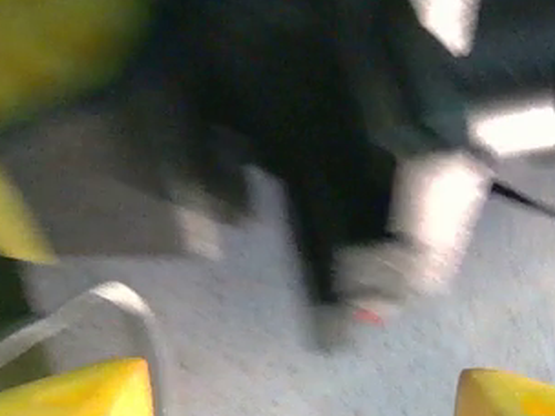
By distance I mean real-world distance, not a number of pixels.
* **distance between the spot at (126, 320) and the spot at (488, 336):** 242 mm
* **closer one (the spot at (274, 90), the spot at (488, 336)):** the spot at (274, 90)
* **nearest pick (the spot at (126, 320), the spot at (366, 250)):** the spot at (366, 250)
* **distance from camera to the spot at (134, 314):** 321 mm
